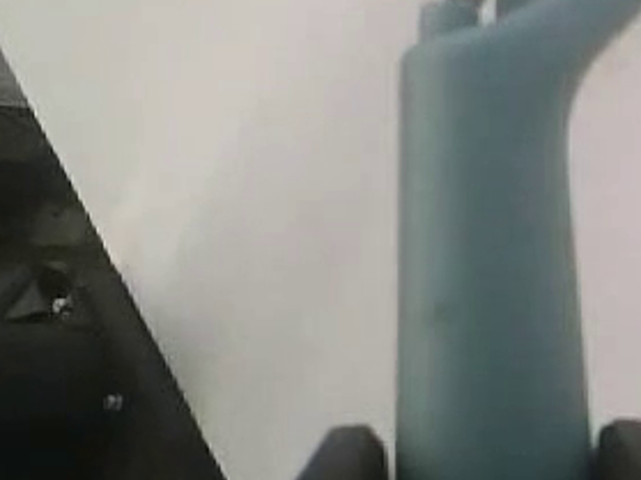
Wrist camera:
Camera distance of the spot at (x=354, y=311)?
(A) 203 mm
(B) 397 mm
(B) 397 mm
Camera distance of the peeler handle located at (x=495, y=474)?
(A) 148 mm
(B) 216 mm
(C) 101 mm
(C) 101 mm
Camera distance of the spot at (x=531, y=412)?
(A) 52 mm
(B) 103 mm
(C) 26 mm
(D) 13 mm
(B) 103 mm
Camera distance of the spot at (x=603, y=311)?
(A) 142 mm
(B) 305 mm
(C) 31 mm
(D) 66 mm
(B) 305 mm
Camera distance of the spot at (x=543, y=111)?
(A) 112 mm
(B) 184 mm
(A) 112 mm
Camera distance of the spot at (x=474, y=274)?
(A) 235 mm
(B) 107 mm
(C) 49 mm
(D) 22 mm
(B) 107 mm
